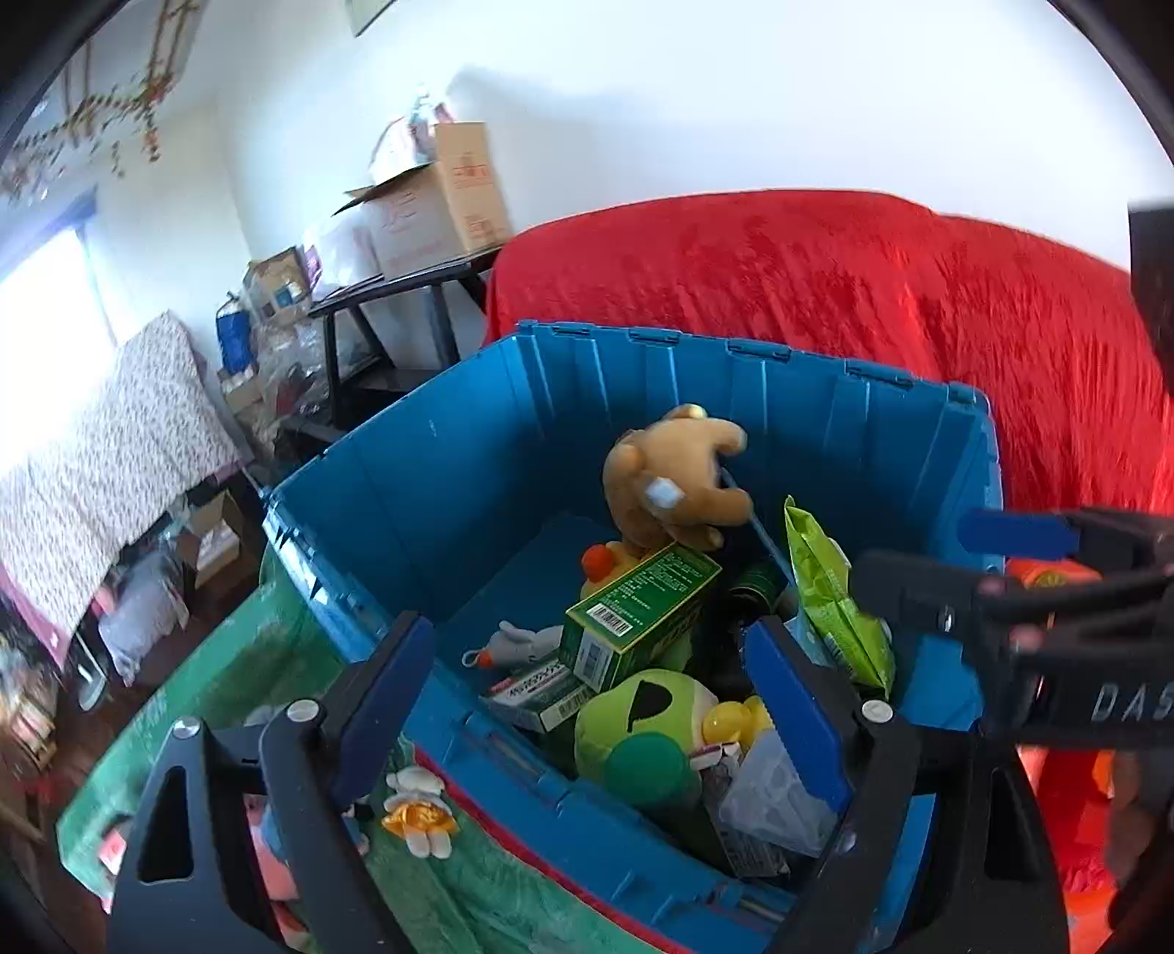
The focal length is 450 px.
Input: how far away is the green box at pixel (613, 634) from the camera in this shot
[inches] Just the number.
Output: 11.7
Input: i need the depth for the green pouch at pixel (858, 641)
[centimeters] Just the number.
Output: 25.6
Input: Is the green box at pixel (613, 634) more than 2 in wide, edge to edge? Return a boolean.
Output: true
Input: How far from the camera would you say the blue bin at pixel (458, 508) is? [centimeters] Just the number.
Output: 55.9
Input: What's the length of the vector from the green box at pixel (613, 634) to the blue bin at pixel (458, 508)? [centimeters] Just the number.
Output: 32.7
